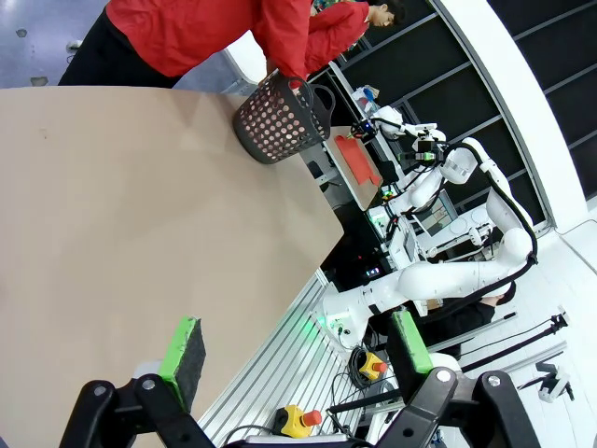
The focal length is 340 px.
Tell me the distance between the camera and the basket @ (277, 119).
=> I'd estimate 83.0 centimetres.
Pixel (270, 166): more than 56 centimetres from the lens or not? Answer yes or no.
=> Yes.
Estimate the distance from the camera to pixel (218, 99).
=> 91.2 centimetres.
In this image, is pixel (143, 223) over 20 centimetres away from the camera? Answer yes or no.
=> Yes.
